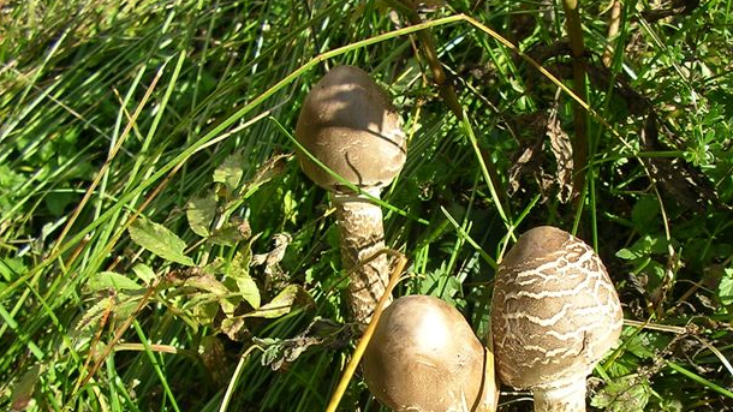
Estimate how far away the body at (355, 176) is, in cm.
57.7
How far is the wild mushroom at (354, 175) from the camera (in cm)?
57.7
